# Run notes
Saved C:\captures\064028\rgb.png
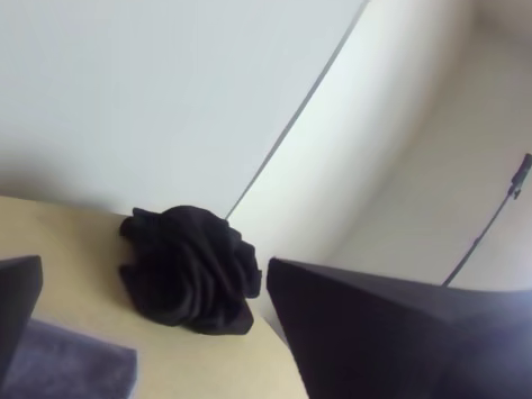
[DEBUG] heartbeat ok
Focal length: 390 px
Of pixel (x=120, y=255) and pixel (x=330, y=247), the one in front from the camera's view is pixel (x=120, y=255).
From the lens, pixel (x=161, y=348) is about 413mm away.
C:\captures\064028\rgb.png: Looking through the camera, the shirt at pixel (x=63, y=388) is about 232mm away.
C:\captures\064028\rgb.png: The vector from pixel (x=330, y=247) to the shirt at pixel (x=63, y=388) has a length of 1663mm.
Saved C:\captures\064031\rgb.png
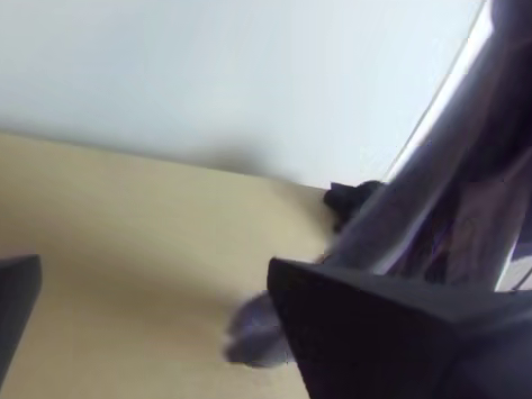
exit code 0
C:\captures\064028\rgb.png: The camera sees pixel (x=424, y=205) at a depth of 1634mm.
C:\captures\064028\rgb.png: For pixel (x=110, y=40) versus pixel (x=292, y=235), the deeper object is pixel (x=292, y=235).
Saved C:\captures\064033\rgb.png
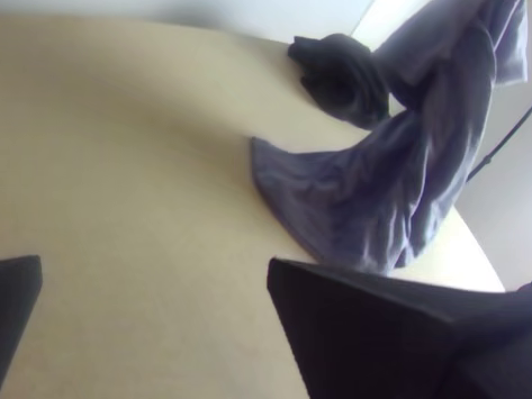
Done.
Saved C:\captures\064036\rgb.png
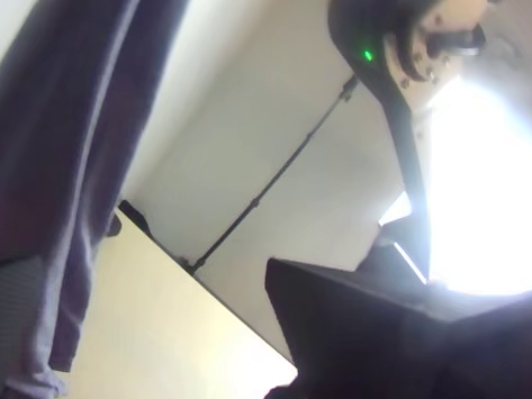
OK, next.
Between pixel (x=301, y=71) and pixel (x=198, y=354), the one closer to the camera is pixel (x=198, y=354).
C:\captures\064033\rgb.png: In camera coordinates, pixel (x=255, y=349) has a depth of 295mm.
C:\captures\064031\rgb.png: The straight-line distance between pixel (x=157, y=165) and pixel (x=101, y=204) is 152mm.
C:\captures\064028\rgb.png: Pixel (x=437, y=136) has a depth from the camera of 1641mm.
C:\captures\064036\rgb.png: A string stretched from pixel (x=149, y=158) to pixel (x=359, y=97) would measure 1076mm.
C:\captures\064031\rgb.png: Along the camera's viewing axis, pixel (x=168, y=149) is 718mm out.
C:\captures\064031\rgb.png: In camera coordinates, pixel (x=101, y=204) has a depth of 420mm.
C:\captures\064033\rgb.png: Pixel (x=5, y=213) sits 235mm from the camera.
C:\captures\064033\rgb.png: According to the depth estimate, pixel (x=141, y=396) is 221mm from the camera.
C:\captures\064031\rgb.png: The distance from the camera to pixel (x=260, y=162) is 877mm.
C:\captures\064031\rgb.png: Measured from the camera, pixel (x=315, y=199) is 776mm away.
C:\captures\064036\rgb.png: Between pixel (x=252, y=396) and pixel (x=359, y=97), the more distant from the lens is pixel (x=359, y=97).
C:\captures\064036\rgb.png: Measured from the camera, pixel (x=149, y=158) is 1820mm away.
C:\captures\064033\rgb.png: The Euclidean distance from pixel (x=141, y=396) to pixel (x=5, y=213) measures 164mm.
